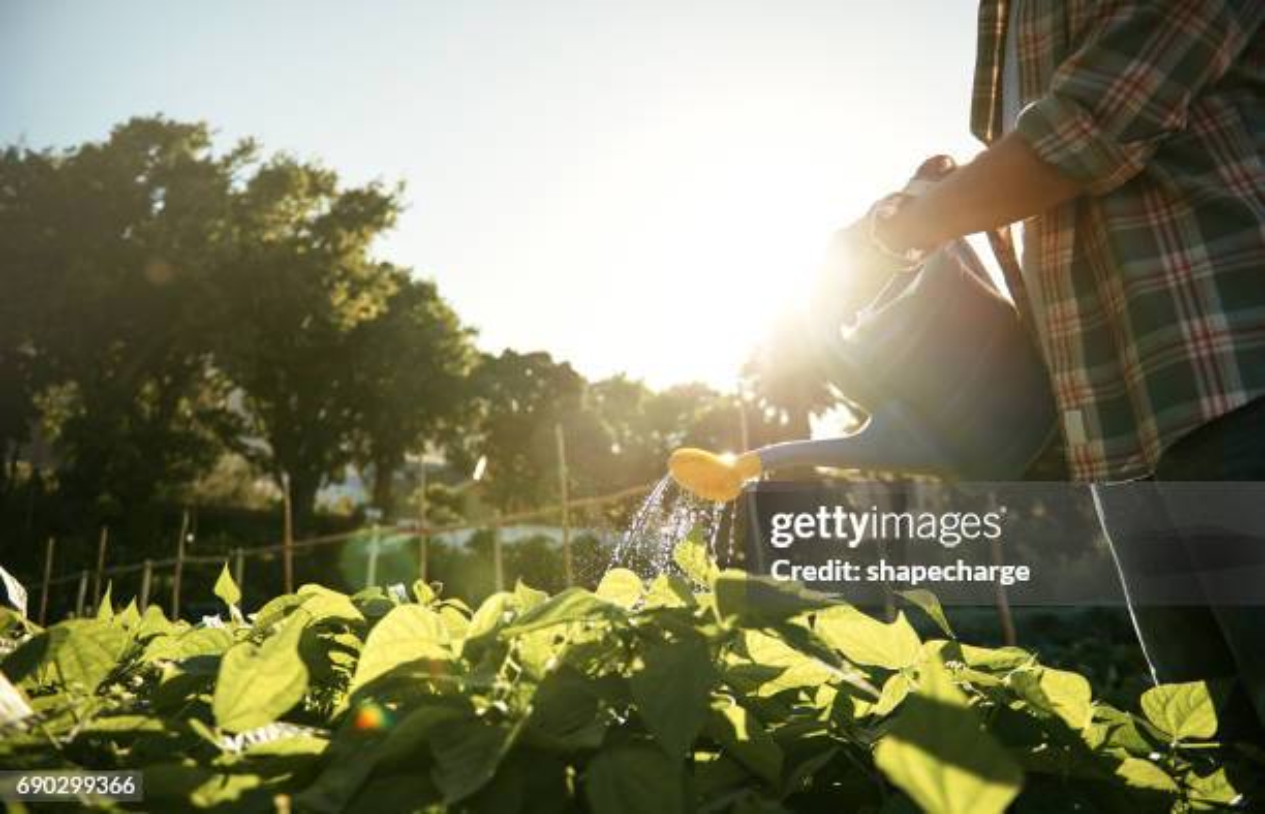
What's the as-the-crow-flies distance from the green leaf at (763, 600) to the watering can at (916, 385)?
A: 3.02 metres
B: 1.46 metres
C: 0.70 metres
D: 6.25 metres
C
Estimate the actual length of the green leaf at (763, 600).
A: 0.06 metres
B: 0.21 metres
C: 0.03 metres
D: 0.11 metres
D
which is nearer, the watering can spout or the green leaf at (763, 600)
A: the watering can spout
B: the green leaf
B
What's the real length of the watering can spout, longest dimension?
A: 0.36 metres
B: 0.22 metres
C: 0.61 metres
A
